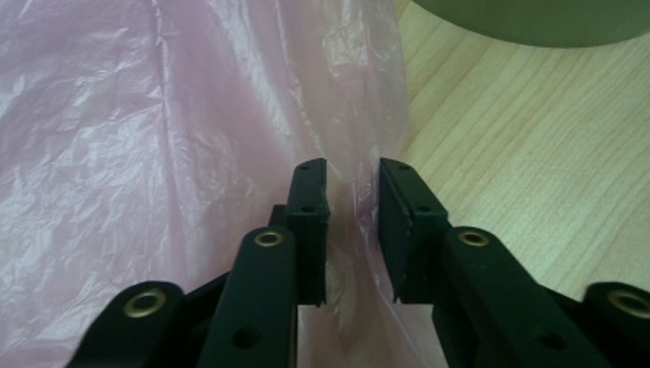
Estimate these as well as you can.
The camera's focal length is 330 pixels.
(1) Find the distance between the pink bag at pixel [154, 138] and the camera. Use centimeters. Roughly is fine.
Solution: Roughly 11 centimeters
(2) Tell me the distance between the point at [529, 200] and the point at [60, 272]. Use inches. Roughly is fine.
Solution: Roughly 6 inches
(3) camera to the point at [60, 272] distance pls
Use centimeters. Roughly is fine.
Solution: Roughly 9 centimeters
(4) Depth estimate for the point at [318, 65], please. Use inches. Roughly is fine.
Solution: Roughly 5 inches
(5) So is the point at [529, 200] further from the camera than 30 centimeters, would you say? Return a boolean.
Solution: False
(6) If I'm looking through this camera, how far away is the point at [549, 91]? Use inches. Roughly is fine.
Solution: Roughly 5 inches
